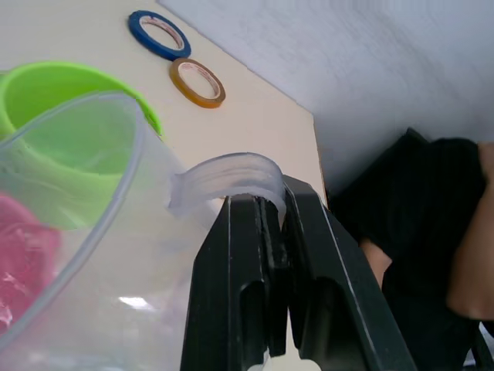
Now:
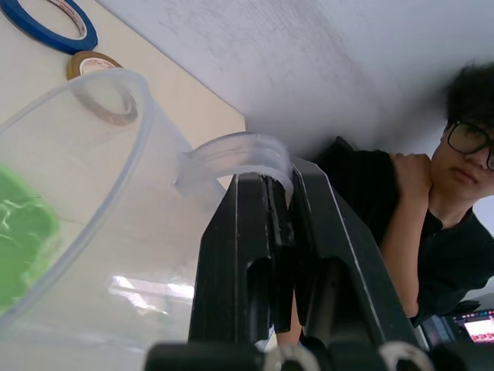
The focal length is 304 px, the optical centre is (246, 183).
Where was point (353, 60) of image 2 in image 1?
[418, 50]
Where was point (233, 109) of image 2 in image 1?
[303, 109]
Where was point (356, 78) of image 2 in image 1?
[424, 67]
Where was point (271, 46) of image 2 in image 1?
[335, 46]
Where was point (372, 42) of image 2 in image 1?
[437, 29]
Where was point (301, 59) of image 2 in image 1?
[365, 55]
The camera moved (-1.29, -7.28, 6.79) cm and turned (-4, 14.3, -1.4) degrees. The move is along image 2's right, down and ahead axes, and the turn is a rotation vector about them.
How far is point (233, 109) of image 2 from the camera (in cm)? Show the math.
Same point in image 1: (303, 109)
Lens distortion: small
Without the rotation = (303, 109) rotated by (4, -14.3, 1.4) degrees = (229, 88)
Shift in y = 88 - 109 = -21 px
Pixels from centre = 88 - 183 = -95 px
Depth = (focal length × move down - pixels from centre × move ahead) / shift = (304 × (-7.28) - (-95) × 6.79) / (-21) = (-2213.12 - (-645.05)) / (-21) = -1568.07 / (-21) = 74.7 cm
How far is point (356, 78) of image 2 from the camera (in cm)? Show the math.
Same point in image 1: (424, 67)
Lens distortion: small
Without the rotation = (424, 67) rotated by (4, -14.3, 1.4) degrees = (339, 59)
Shift in y = 59 - 78 = -19 px
Pixels from centre = 59 - 183 = -124 px
Depth = (focal length × move down - pixels from centre × move ahead) / shift = (304 × (-7.28) - (-124) × 6.79) / (-19) = (-2213.12 - (-841.96)) / (-19) = -1371.16 / (-19) = 72.2 cm
